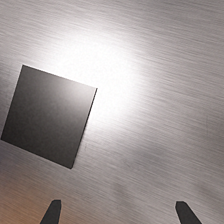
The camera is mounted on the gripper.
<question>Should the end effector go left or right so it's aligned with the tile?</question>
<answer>left</answer>
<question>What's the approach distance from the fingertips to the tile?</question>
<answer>10.3 centimetres</answer>
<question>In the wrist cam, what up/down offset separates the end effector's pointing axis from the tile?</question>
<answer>up: 0.2 centimetres</answer>
